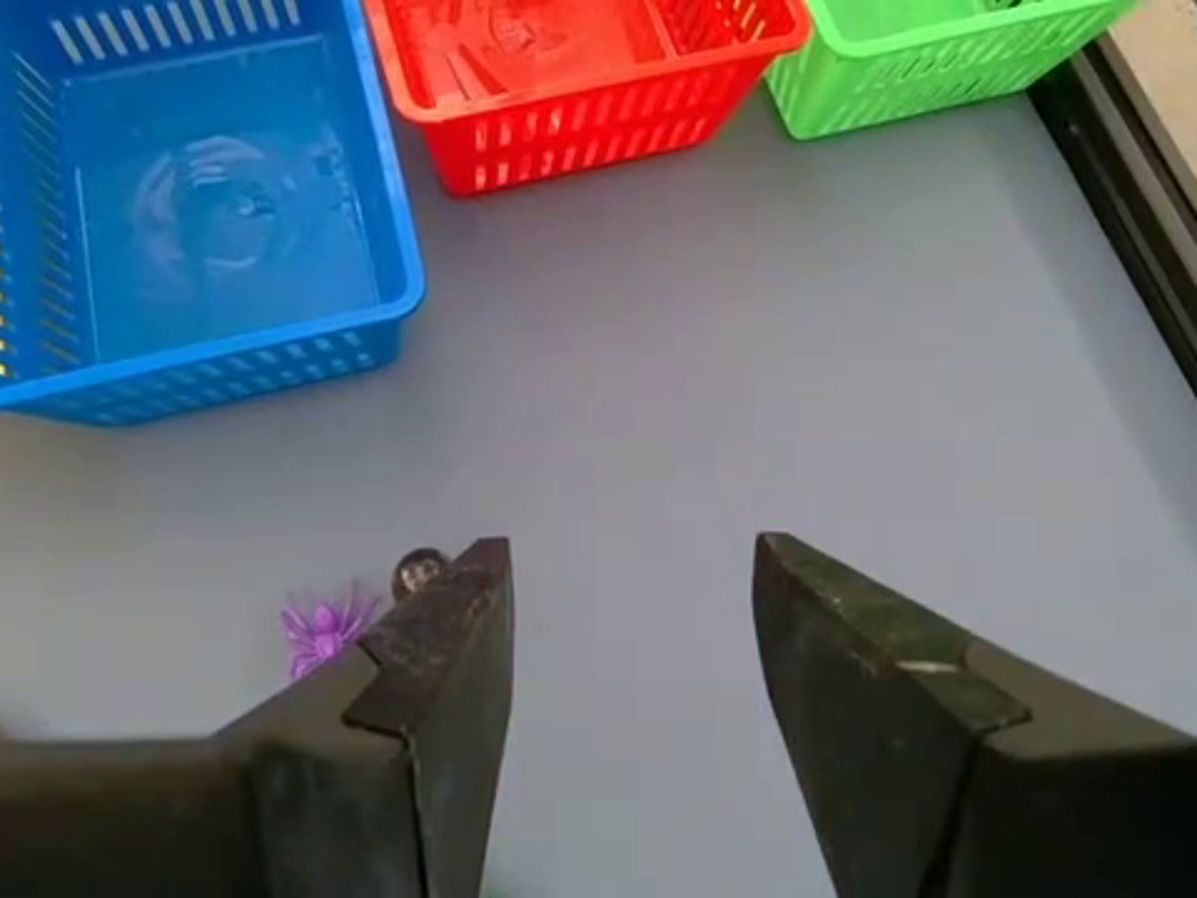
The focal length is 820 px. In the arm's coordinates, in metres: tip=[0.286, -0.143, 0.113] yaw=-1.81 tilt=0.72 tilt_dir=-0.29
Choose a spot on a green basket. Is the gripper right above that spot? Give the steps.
Green basket: pixel (901, 58)
Going straight down, the gripper lands at: (572, 672)
Gap right in the image ≈ 0.089 m
Gap up in the image ≈ 0.161 m
Image right, in the arm's axes = (cos(yaw), sin(yaw)) = (cos(-1.81), sin(-1.81)) = (-0.237, -0.972)
Image up, in the arm's axes = (-sin(yaw), cos(yaw)) = (0.972, -0.237)
Move = gap right × image right + gap up × image up = 0.089 × (-0.237, -0.972) + 0.161 × (0.972, -0.237) = (0.135, -0.125) m
New position = tip + move = (0.286, -0.143) + (0.135, -0.125) = (0.421, -0.268) m
Length of the move = √(0.135² + (-0.125)²) = 0.184 m
Lined up (within 0.02 m)? 0.184 ≥ 0.02, so no
